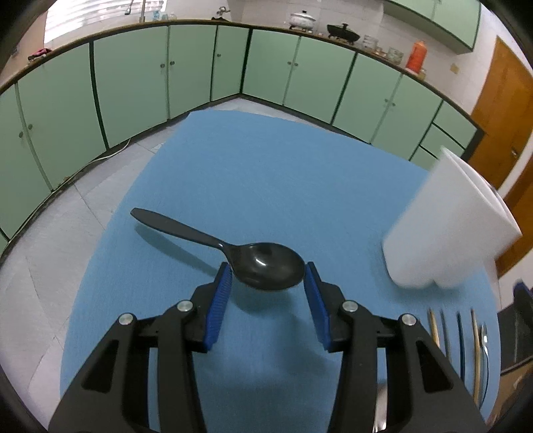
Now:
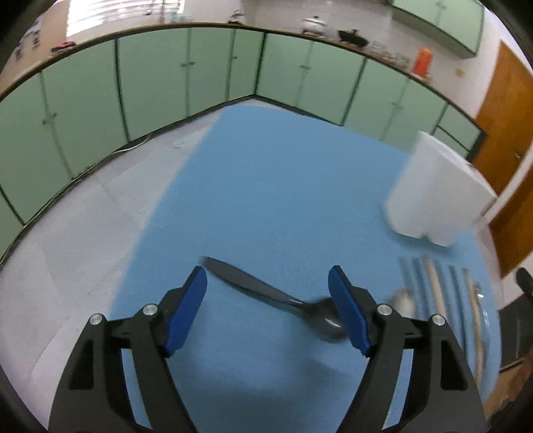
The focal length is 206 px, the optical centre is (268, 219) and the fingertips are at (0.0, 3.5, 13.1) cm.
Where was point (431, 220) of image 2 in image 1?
[440, 261]
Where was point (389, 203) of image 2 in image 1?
[390, 241]
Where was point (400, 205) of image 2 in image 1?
[402, 249]
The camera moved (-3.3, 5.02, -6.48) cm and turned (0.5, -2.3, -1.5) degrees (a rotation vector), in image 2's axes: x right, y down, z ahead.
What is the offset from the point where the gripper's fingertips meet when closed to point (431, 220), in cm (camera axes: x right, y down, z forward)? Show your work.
Same point in image 1: (440, 261)
Lens distortion: too large to triangulate
Estimated depth ~ 19.7 cm
Right of the camera ~ 20.4 cm
Down from the camera ~ 0.1 cm
Offset = (right, down, depth) - fingertips = (20.4, 0.1, 19.7) - (0.0, 3.5, 13.1) = (20.4, -3.4, 6.6) cm
Between the fingers? no
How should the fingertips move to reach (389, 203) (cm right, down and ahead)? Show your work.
Same point in image 1: (390, 241)
Lens distortion: too large to triangulate
Estimated depth ~ 24.3 cm
Right of the camera ~ 16.4 cm
Down from the camera ~ -2.3 cm
Offset = (right, down, depth) - fingertips = (16.4, -2.3, 24.3) - (0.0, 3.5, 13.1) = (16.4, -5.8, 11.2) cm
Between the fingers? no
